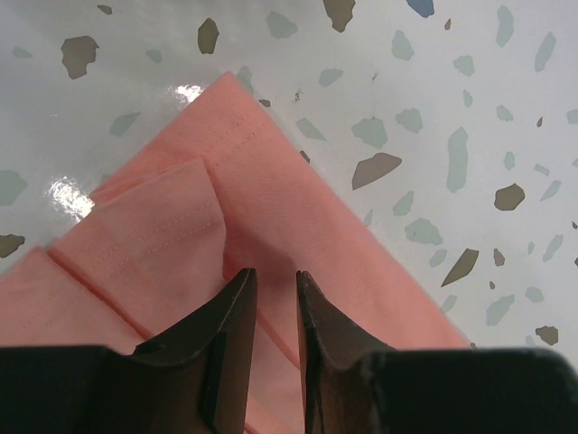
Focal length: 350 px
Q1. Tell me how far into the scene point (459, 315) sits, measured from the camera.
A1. 19.2cm

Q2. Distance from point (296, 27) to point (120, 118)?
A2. 8.3cm

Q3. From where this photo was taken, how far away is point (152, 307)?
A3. 15.6cm

